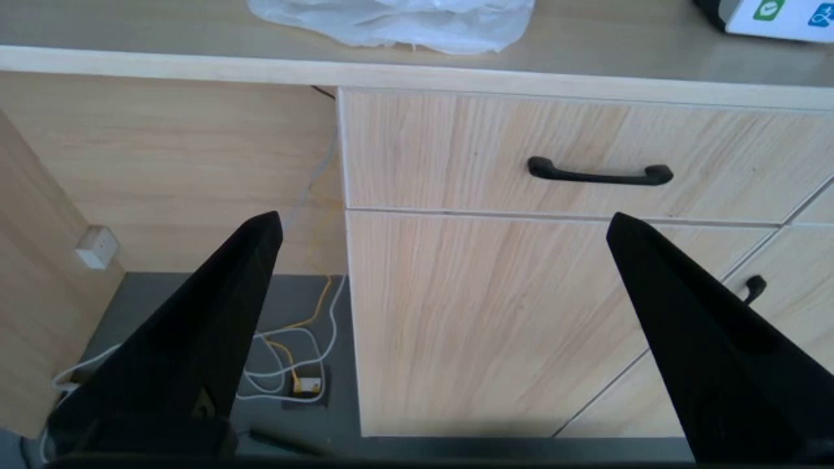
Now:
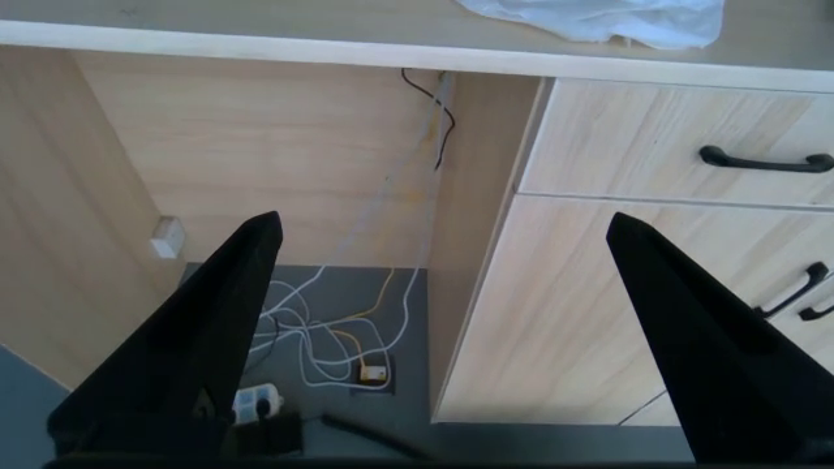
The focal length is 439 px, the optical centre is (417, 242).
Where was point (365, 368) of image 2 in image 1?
[298, 379]
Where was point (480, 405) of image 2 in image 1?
[402, 419]
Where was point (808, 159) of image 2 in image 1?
[646, 171]
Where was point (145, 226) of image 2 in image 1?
[69, 236]
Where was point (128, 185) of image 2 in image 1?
[43, 194]
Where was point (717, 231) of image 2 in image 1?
[579, 245]
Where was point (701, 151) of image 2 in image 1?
[528, 163]
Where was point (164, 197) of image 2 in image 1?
[89, 206]
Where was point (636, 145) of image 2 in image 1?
[455, 157]
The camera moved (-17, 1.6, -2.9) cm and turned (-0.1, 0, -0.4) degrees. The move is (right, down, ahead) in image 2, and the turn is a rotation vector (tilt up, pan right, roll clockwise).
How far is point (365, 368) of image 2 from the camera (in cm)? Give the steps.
In image 1: (298, 379)
Lens distortion: small
Without the rotation = (298, 379) rotated by (0.1, 0, 0.4) degrees = (297, 377)
Parallax in x = 297 - 365 = -68 px
Pixels from centre = 297 - 417 = -120 px
Depth = (focal length * move right - pixels from centre * move ahead) / parallax = (439 * (-17) - (-120) * (-2.9)) / (-68) = (-7463 - 348) / (-68) = -7811 / (-68) = 114.9 cm
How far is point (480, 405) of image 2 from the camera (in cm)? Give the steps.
In image 1: (402, 419)
Lens distortion: small
Without the rotation = (402, 419) rotated by (0.1, 0, 0.4) degrees = (401, 418)
Parallax in x = 401 - 480 = -79 px
Pixels from centre = 401 - 417 = -16 px
Depth = (focal length * move right - pixels from centre * move ahead) / parallax = (439 * (-17) - (-16) * (-2.9)) / (-79) = (-7463 - 46.4) / (-79) = -7509.4 / (-79) = 95.1 cm
